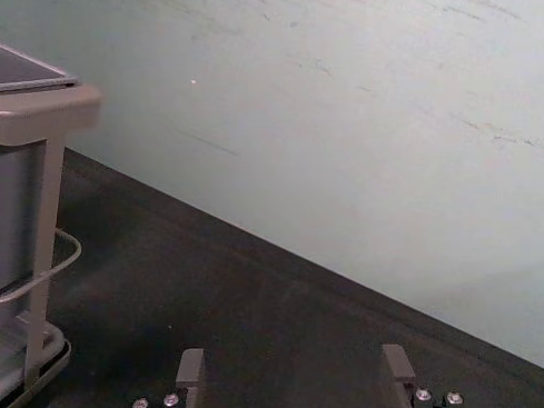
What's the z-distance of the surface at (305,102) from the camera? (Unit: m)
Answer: It's 0.672 m away.
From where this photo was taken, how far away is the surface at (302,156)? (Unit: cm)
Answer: About 70.5 cm from the camera.
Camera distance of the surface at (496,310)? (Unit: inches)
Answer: The depth is 27.6 in.
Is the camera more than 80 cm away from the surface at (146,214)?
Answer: no
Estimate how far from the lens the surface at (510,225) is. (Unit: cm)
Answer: It's roughly 64.8 cm from the lens.
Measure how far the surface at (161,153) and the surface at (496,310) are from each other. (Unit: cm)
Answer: approx 61.7 cm
